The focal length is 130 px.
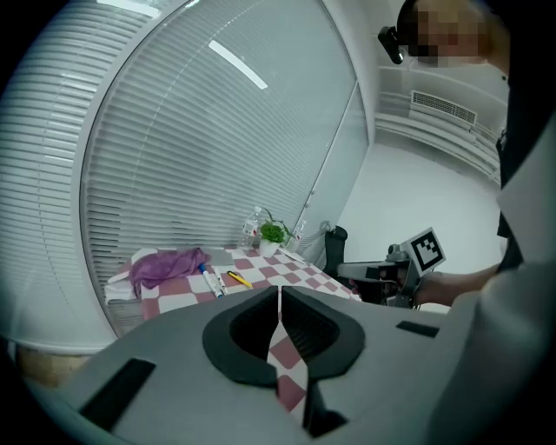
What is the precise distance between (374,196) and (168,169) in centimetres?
217.4

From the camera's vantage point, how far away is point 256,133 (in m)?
0.476

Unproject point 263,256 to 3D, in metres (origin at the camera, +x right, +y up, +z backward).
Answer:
(-0.077, -0.178, -0.651)

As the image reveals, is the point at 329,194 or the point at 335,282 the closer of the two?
the point at 335,282

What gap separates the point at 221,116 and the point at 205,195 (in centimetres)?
29.0

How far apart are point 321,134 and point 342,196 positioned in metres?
1.036

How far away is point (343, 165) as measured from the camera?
123.2 cm

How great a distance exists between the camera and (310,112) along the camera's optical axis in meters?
0.605

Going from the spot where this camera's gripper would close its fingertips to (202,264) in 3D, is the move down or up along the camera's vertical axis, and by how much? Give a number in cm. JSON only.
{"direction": "down", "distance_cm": 8.8}

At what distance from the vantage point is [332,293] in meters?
0.551

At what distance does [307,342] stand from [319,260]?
7.009 ft

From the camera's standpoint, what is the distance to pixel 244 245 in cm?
56.8

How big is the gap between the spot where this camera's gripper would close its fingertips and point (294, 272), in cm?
55.7

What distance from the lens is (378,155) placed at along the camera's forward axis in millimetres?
1613

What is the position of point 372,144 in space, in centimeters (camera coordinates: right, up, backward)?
(149.5, 124.0, -165.7)

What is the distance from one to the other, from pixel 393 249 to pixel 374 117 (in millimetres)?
2306

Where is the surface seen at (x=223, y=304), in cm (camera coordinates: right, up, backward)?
(-3.5, -5.2, -7.1)

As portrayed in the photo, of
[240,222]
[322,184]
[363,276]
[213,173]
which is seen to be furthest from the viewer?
[322,184]

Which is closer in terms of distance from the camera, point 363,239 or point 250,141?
point 250,141

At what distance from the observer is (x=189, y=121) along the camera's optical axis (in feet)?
0.976

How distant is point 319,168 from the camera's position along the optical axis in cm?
90.3

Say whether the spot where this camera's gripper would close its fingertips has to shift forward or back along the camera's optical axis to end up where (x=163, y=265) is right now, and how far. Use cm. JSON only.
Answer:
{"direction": "forward", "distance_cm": 17.4}

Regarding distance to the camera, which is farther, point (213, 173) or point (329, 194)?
point (329, 194)

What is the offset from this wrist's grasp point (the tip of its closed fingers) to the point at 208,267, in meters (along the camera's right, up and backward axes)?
(-0.248, -0.103, -0.296)

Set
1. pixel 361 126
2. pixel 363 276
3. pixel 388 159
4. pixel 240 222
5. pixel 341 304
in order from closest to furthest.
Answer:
pixel 341 304, pixel 363 276, pixel 240 222, pixel 361 126, pixel 388 159

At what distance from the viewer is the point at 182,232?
0.440 m

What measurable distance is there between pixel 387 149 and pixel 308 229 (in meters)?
1.877
